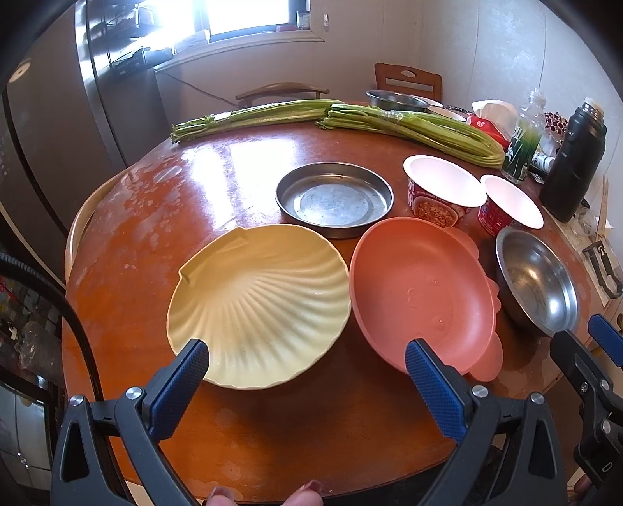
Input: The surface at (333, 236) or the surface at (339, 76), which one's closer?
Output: The surface at (333, 236).
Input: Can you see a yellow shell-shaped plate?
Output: Yes.
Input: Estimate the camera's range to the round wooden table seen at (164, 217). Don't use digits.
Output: Twenty-eight centimetres.
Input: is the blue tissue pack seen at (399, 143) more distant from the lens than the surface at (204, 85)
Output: Not found.
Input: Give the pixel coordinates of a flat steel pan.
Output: (335, 197)
